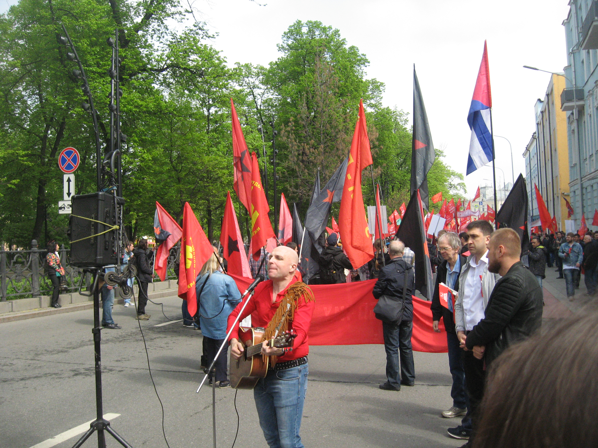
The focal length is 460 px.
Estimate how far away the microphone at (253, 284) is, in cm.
383.6
